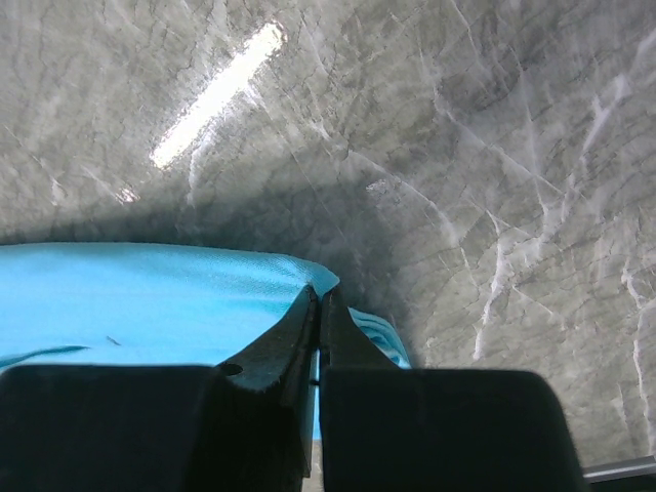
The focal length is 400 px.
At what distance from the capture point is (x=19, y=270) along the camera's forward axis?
0.740 ft

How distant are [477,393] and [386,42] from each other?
13.5 centimetres

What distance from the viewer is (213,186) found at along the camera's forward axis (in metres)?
0.186

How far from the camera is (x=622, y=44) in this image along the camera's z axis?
12.9 centimetres

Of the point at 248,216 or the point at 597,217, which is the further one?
the point at 248,216

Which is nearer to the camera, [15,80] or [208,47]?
[208,47]

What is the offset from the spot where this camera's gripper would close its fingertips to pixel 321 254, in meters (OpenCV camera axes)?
(-0.002, -0.013, 0.051)

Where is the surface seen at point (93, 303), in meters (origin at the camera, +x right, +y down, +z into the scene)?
(-0.141, 0.035, 0.232)

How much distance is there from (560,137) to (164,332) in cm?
22.7

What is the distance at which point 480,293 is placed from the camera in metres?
0.200

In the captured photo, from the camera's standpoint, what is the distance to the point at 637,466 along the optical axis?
0.267 metres

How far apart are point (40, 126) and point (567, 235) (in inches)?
9.45

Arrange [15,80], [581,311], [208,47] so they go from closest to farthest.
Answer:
[208,47] → [15,80] → [581,311]

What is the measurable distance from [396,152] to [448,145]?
0.067ft

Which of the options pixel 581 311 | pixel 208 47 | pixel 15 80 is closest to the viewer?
pixel 208 47

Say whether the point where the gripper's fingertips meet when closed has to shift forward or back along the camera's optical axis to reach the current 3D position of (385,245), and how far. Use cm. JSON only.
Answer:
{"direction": "forward", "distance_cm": 4.2}

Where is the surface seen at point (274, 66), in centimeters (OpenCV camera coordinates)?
(-2.3, -6.6, 15.0)

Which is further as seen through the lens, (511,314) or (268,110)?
(511,314)

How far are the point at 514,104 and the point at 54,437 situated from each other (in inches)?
6.19

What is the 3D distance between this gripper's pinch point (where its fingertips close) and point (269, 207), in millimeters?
59

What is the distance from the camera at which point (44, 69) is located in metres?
0.165

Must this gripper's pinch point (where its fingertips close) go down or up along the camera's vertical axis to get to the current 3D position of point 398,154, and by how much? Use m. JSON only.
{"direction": "up", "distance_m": 0.055}

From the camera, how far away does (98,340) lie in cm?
26.0

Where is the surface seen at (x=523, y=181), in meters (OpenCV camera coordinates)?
(0.075, -0.025, 0.162)

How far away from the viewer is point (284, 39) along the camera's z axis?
144 mm

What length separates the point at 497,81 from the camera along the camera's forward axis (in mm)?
141

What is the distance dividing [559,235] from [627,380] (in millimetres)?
112
